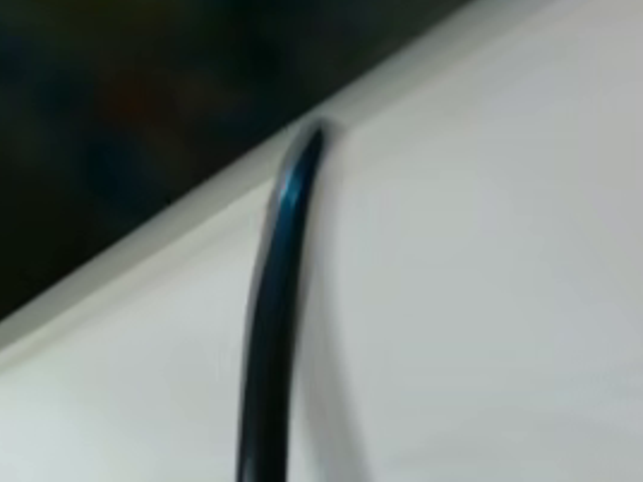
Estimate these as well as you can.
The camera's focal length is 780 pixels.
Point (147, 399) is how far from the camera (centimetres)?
60.7 centimetres
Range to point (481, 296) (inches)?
18.6 inches
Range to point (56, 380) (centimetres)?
63.0 centimetres
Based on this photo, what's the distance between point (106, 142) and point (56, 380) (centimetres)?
53.1 centimetres
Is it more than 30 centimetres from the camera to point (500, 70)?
Yes
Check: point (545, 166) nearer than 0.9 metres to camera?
Yes
